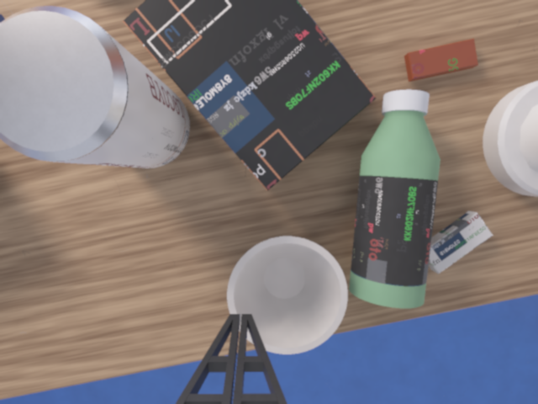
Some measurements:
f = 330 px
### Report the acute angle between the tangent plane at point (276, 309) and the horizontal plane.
53°

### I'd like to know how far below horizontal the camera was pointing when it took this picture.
86°

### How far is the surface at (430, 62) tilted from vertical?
90°

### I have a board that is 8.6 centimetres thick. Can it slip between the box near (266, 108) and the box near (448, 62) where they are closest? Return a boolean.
false

